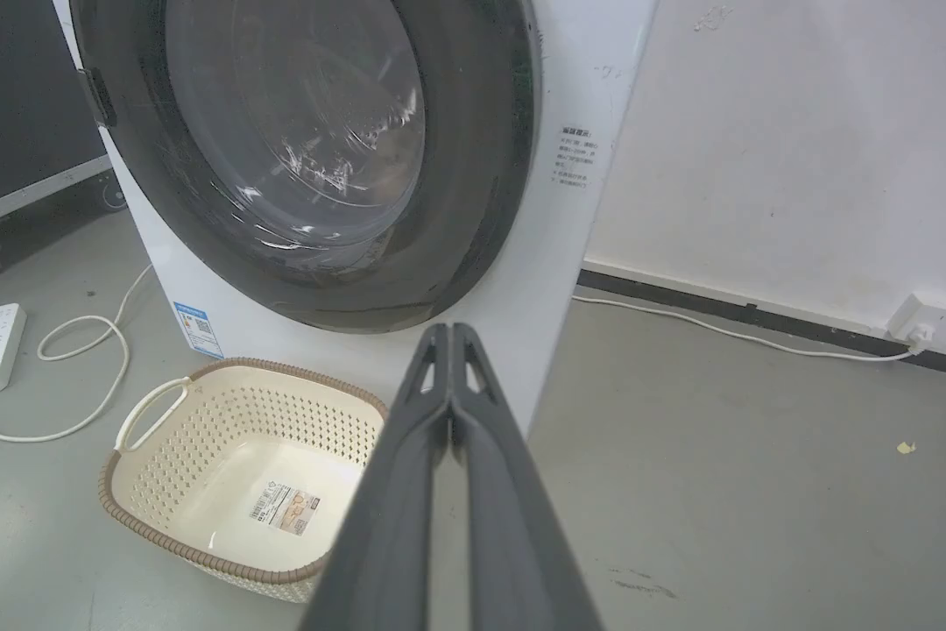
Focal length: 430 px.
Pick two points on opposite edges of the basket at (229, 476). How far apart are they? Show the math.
Actual span ≈ 25.4 cm
Endpoints: (193, 564), (277, 364)
Span in pixels = √((277 - 193)² + (564 - 364)²) = 217 px
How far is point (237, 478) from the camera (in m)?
0.610
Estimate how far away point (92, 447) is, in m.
0.641
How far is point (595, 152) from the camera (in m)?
0.338
